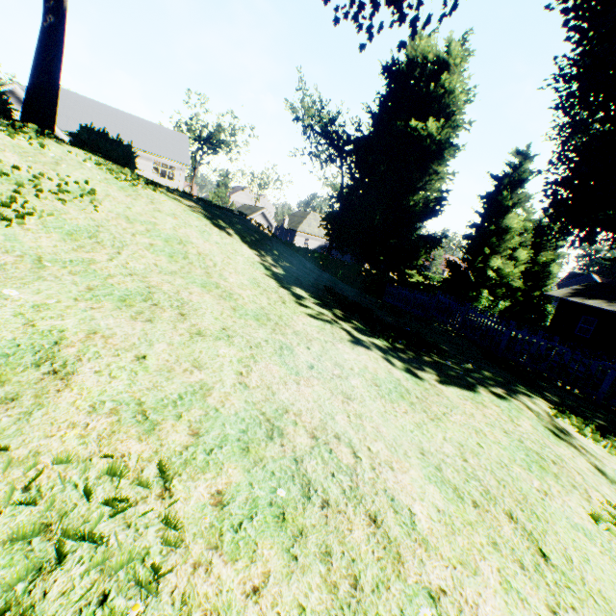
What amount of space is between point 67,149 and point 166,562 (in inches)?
322

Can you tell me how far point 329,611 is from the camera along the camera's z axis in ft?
4.02

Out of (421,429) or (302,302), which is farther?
(302,302)

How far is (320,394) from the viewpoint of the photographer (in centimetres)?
281

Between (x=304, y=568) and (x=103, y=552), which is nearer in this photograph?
(x=103, y=552)

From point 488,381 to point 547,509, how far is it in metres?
3.03

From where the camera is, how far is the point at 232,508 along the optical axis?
1515 millimetres

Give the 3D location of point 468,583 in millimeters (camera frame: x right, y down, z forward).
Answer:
(835, 1437, 1604)

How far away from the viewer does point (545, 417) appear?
4562 mm

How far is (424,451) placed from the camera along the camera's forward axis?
2.58 meters

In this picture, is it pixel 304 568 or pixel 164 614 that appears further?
pixel 304 568

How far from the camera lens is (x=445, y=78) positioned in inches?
1065

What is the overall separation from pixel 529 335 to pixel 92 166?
11.9m

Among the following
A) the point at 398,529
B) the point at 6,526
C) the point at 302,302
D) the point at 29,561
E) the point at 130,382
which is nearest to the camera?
the point at 29,561

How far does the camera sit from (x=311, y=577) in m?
1.33

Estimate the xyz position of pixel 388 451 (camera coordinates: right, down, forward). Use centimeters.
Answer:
(62, 111, 237)

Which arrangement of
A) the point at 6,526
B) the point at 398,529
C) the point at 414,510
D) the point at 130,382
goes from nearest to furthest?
the point at 6,526 < the point at 398,529 < the point at 414,510 < the point at 130,382

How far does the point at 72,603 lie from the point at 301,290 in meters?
5.63

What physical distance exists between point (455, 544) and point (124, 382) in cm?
227

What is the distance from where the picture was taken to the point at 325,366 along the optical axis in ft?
11.1

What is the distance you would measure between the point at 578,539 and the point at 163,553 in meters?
2.88

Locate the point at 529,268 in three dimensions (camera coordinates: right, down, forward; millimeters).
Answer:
(26607, -4790, 36938)

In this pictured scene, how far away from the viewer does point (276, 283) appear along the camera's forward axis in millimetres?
6055
